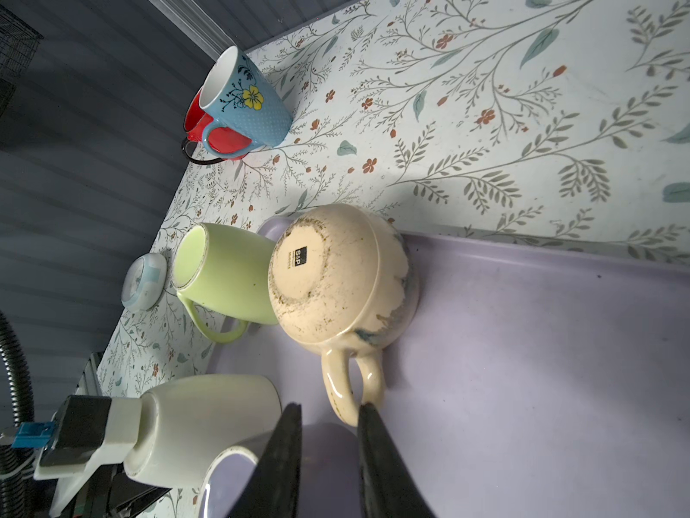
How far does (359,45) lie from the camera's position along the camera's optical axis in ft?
1.212

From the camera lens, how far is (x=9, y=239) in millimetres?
496

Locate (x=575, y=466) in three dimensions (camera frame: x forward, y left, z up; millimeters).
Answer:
(151, -113, -95)

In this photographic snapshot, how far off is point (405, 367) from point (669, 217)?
165 millimetres

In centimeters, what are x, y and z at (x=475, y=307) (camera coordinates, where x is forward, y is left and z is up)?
(19.8, -8.5, -3.0)

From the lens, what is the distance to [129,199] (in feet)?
2.014

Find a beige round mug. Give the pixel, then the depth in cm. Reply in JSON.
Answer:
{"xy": [334, 277], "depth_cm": 16.3}

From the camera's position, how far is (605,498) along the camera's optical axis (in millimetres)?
142

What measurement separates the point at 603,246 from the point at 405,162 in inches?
6.10

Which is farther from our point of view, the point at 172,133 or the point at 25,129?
the point at 172,133

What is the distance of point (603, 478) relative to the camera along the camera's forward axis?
14.4cm

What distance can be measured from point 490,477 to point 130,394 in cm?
52.9

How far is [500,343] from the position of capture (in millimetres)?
184

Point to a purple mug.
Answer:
(235, 475)

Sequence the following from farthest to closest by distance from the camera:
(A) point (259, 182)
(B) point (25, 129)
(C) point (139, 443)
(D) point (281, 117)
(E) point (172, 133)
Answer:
(E) point (172, 133) → (B) point (25, 129) → (A) point (259, 182) → (D) point (281, 117) → (C) point (139, 443)

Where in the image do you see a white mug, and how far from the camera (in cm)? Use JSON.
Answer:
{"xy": [208, 426], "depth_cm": 22.6}

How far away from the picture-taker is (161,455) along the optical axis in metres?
0.203

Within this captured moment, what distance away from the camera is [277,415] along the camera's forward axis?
10.34 inches

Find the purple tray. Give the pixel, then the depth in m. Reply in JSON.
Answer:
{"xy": [559, 358], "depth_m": 0.166}

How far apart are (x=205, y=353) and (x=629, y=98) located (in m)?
0.451

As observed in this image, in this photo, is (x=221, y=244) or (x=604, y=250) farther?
(x=221, y=244)

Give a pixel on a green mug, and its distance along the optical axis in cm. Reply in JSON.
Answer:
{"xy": [222, 273], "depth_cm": 23.7}
